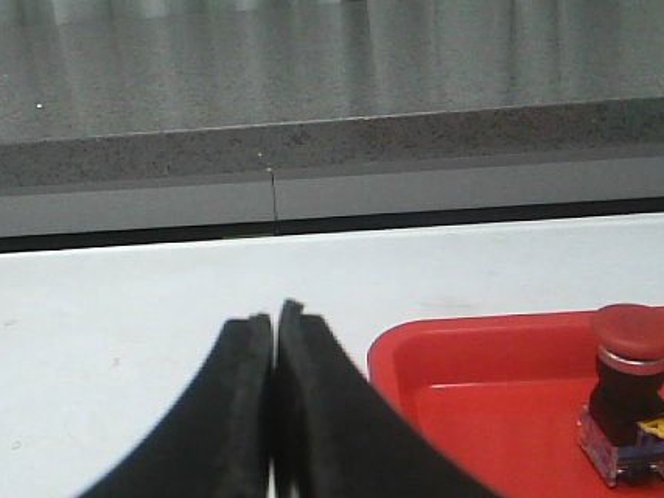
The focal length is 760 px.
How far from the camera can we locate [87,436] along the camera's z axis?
421mm

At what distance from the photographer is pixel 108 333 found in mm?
514

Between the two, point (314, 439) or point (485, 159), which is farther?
point (485, 159)

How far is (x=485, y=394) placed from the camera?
0.43 metres

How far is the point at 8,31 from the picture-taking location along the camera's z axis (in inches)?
42.80

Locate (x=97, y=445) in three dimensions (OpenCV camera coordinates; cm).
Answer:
(-12.7, 10.6, 41.4)

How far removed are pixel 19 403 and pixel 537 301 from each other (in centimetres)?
33.5

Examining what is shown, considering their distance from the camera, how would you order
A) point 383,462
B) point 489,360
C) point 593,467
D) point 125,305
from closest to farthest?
point 383,462 → point 593,467 → point 489,360 → point 125,305

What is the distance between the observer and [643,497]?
0.36m

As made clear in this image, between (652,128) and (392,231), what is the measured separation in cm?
21.0

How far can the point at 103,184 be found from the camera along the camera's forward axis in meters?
0.61

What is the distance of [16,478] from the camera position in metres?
0.40

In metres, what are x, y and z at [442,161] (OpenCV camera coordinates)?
(0.087, -0.070, 0.608)

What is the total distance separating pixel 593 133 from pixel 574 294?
144 mm

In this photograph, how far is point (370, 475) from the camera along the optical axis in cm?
7.4

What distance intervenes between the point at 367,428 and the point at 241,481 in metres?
0.01

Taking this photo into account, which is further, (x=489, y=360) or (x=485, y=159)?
(x=485, y=159)

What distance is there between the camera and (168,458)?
0.08 metres

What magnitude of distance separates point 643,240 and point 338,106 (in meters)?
0.25

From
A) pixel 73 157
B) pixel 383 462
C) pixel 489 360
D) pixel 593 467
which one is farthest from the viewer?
pixel 73 157

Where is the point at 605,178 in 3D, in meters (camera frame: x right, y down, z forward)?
(0.217, -0.057, 0.628)

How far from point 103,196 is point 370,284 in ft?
0.78

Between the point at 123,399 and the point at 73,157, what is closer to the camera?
the point at 123,399
